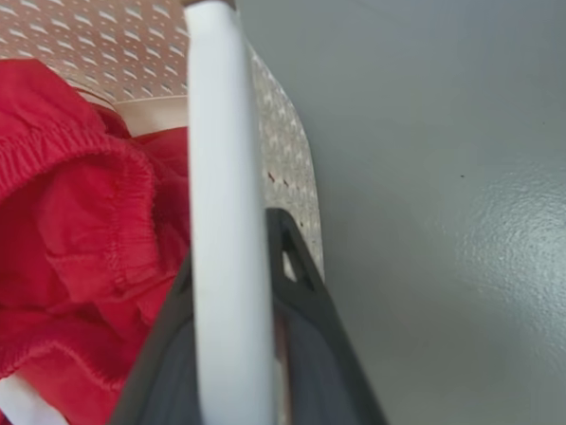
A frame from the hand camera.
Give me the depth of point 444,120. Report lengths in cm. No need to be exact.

23 centimetres

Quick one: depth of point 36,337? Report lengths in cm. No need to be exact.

15 centimetres

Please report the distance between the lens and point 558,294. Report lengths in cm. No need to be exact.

21 centimetres

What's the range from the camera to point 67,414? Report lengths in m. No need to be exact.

0.16 metres

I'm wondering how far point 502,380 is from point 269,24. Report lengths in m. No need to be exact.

0.21 metres

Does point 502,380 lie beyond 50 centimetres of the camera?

no

